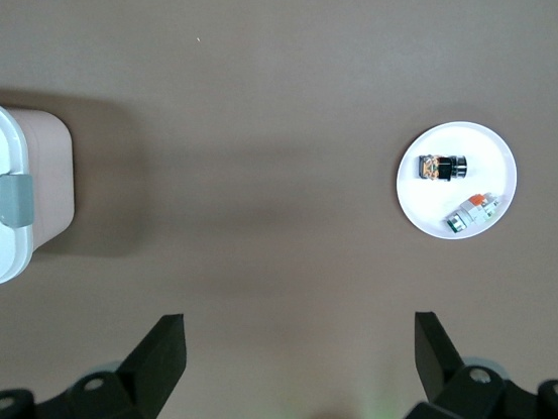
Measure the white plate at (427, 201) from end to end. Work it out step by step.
Real span ≈ 18.5 cm
Edges: (397, 180), (516, 180)
Span in pixels = 516 − 397 = 119 px
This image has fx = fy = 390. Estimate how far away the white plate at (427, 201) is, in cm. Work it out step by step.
Distance = focal length × real span / span in pixels = 390 × 18.5 / 119 = 60.6 cm
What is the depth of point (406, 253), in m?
0.642
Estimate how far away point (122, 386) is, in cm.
10.7
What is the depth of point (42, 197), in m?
0.520
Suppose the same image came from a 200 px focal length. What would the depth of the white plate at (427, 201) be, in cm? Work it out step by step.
Distance = focal length × real span / span in pixels = 200 × 18.5 / 119 = 31.1 cm
